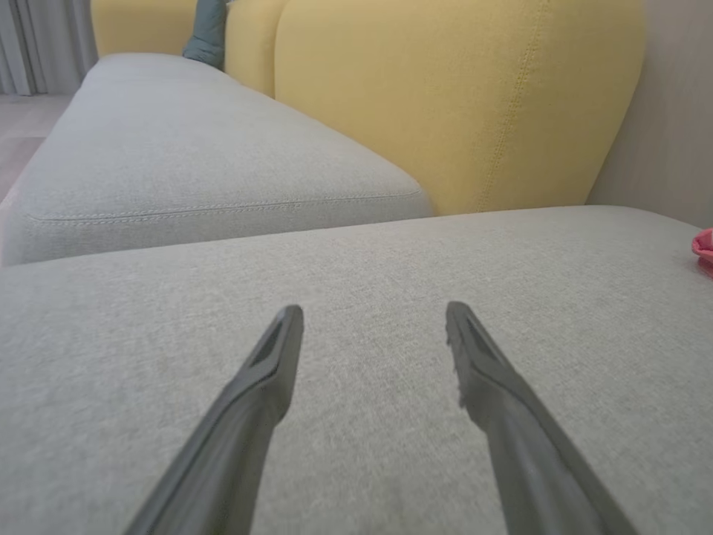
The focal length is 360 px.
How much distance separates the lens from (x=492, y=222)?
1.241ft

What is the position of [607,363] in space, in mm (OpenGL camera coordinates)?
(133, -51, -182)

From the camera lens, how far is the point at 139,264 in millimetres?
244

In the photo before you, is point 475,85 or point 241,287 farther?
point 475,85

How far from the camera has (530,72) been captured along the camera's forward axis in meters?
0.495

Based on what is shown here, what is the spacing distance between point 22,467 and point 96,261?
0.551ft

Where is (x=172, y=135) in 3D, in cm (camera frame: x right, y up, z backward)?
(-26.9, 19.3, -54.6)

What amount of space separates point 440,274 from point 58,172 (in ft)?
1.509

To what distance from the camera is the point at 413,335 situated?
0.618ft

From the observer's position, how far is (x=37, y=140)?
1.715 metres

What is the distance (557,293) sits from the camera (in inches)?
9.39

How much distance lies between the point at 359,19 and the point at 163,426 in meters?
0.919

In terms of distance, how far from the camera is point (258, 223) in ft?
1.497

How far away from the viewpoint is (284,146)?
1.879ft

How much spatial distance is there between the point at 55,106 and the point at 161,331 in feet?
10.154

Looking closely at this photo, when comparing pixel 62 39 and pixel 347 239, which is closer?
pixel 347 239

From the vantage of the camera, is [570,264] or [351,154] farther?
[351,154]

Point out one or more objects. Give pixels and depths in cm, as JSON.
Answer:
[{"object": "rounded mustard-yellow back cushion", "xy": [454, 97], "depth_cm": 58.6}]
